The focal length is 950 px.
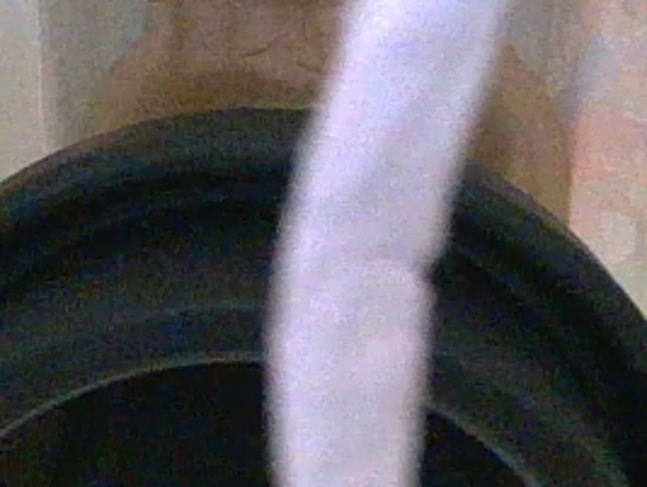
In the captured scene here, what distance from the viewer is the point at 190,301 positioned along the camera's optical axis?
2.96 inches

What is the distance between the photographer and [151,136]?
0.086 m

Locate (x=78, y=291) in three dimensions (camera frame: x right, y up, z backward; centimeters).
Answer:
(-2.1, -0.4, -7.9)

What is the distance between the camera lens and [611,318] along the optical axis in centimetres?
9.1

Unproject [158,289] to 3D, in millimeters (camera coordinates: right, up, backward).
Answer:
(-14, -4, -77)

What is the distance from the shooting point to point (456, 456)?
83 millimetres

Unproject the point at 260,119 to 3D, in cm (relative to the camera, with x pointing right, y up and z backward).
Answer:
(-0.6, 1.2, -8.9)

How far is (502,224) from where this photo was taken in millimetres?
87

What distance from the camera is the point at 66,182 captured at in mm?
84

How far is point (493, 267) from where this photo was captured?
8.9cm

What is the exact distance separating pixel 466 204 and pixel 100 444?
0.130ft

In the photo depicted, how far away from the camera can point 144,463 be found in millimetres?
85

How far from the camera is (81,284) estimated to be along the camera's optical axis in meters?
0.080
